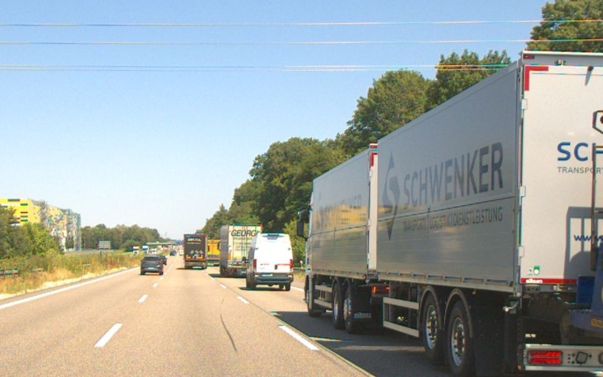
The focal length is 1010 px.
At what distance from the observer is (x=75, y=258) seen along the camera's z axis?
241ft

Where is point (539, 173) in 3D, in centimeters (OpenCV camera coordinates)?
(238, -13, 1046)

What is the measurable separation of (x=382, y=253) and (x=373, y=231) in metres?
0.98

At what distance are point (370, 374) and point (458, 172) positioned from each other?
9.19ft

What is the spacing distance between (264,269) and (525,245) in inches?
1468

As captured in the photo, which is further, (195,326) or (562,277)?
(195,326)

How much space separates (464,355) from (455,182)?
2160 millimetres

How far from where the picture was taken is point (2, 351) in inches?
624

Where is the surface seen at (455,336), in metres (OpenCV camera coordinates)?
(2.07, 1.90, 13.71)

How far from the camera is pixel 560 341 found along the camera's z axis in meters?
11.2

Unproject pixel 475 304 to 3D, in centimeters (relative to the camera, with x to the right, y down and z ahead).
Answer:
(215, 137, 1271)

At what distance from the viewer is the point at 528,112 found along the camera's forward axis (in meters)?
10.6

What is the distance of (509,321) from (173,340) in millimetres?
8485

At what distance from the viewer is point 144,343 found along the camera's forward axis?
17674mm

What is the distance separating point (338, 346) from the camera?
58.7 ft

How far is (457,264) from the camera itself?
13.3 metres

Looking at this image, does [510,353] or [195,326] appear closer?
[510,353]

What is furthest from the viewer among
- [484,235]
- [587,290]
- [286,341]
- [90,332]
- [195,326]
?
[195,326]

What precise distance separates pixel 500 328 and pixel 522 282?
0.98 m

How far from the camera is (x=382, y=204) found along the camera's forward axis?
18006 millimetres

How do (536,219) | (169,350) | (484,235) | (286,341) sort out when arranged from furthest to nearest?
(286,341)
(169,350)
(484,235)
(536,219)

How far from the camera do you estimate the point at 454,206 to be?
1354 cm

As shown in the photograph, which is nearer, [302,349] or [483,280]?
[483,280]
